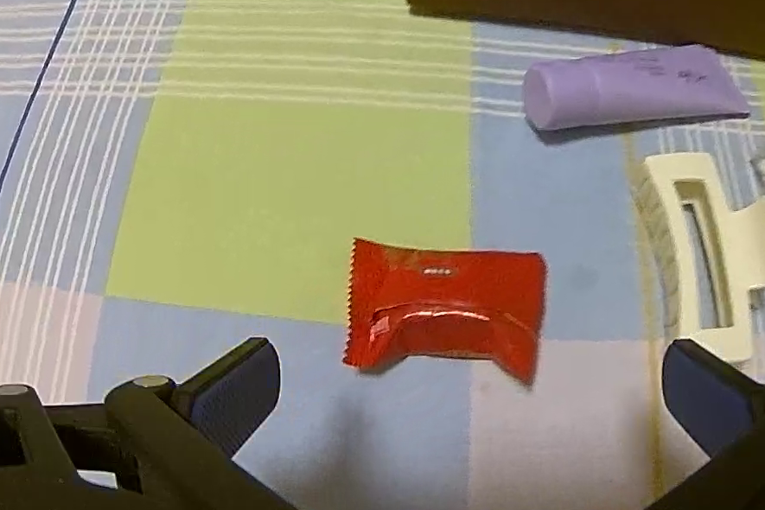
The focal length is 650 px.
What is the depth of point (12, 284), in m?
0.224
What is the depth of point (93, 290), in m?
0.228
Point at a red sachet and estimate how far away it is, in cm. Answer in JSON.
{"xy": [413, 302], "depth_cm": 21.7}
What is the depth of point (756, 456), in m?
0.072
